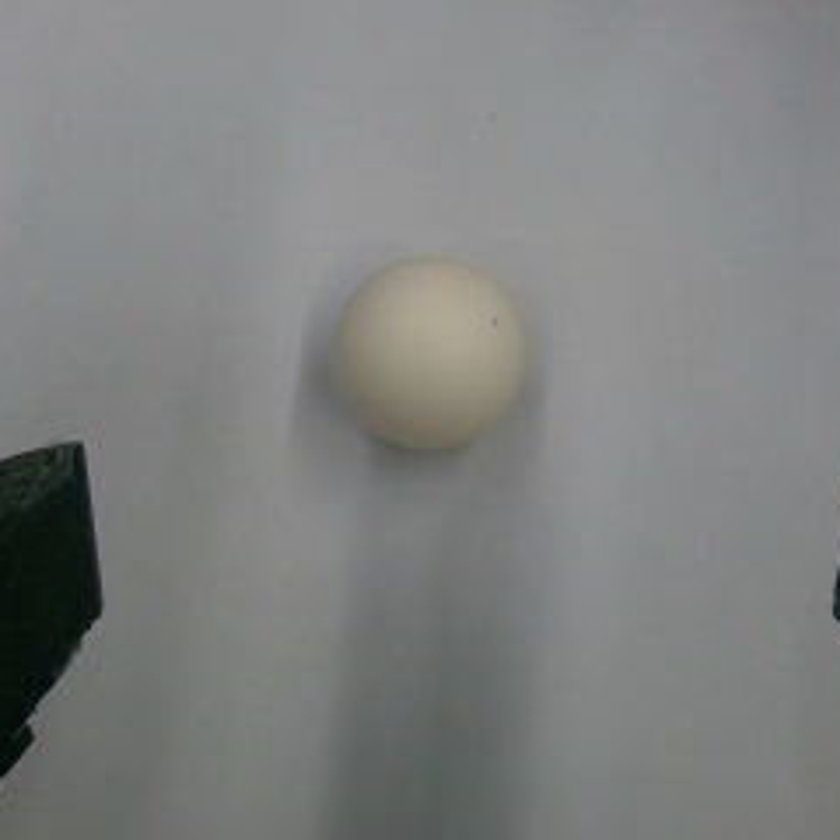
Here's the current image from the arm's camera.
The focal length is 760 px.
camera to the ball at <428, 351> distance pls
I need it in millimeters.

Around 145 mm.

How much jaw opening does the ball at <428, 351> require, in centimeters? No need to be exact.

Roughly 4 cm.

